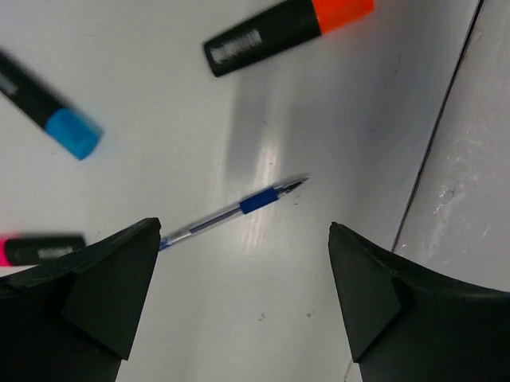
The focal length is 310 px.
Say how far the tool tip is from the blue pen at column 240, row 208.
0.088 metres
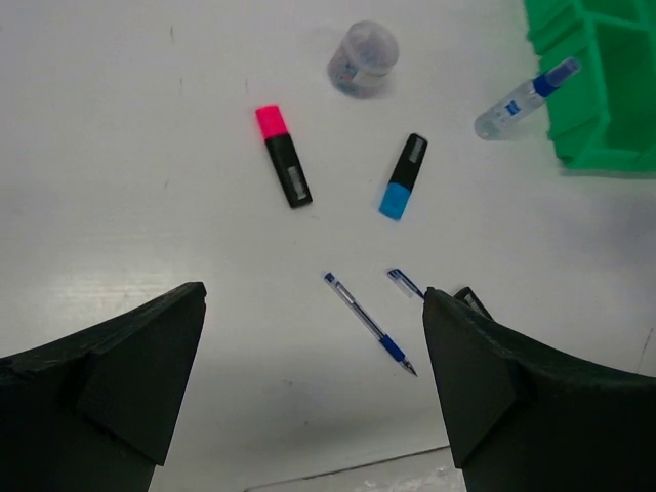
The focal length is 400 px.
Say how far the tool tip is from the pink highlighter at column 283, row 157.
0.266 metres
